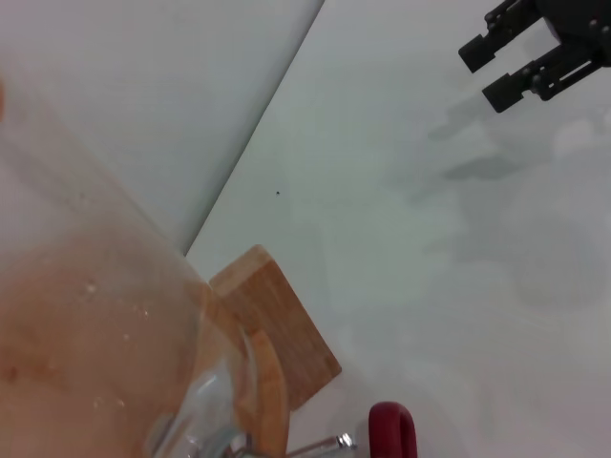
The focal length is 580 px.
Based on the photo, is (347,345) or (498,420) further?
(347,345)

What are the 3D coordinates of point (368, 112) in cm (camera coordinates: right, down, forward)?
(6.0, -10.5, 50.9)

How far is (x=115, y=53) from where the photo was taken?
1.370 ft

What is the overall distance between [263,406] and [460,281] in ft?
0.584

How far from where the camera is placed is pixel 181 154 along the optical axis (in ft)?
1.593

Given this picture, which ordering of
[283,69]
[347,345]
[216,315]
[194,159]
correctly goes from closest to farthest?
[216,315] → [347,345] → [194,159] → [283,69]

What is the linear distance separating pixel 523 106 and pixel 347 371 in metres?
0.252

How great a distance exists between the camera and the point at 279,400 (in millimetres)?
282

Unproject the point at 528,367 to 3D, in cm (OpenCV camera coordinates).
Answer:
(13.6, 8.1, 34.8)

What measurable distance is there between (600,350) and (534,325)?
0.038 metres

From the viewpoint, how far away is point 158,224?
47.1cm

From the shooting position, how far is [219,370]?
242 mm

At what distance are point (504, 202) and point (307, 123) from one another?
192 mm

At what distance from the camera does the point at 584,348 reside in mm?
345

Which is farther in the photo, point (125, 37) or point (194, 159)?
point (194, 159)

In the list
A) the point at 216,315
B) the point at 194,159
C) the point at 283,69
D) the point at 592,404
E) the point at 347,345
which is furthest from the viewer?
the point at 283,69

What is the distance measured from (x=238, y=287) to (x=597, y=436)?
0.697ft

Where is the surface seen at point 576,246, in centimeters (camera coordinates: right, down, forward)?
(18.0, 1.0, 38.2)

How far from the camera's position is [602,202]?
39.4 cm

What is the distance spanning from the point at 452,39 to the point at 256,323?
1.174 feet

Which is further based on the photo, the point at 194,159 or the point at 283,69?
the point at 283,69

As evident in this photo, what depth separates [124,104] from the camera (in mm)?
429

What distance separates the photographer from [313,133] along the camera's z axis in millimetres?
516
